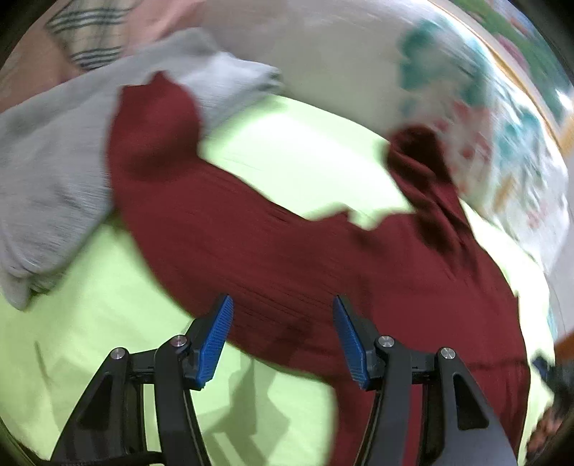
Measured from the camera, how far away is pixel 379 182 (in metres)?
0.303

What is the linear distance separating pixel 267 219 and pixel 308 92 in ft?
1.015

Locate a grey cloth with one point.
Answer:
[54,172]

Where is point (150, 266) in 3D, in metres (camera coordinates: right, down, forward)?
(-0.101, 0.019, 0.147)

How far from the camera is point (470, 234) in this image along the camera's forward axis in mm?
283

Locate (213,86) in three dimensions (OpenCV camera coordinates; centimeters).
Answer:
(-9.3, -20.8, 23.5)

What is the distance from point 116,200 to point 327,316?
0.644ft

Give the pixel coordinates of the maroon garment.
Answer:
(287, 258)

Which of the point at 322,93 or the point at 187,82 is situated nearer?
the point at 187,82

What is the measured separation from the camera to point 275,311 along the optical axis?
0.476 ft

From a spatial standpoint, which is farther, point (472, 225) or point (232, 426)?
point (472, 225)

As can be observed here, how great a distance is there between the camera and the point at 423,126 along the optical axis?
11.53 inches

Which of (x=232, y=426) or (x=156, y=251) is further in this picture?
(x=156, y=251)

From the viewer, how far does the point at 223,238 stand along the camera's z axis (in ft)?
0.571

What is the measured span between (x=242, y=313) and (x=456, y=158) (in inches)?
19.94

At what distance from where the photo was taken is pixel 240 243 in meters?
0.175

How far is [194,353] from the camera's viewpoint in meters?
0.070

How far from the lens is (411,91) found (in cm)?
28.7

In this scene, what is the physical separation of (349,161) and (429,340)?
26.4cm
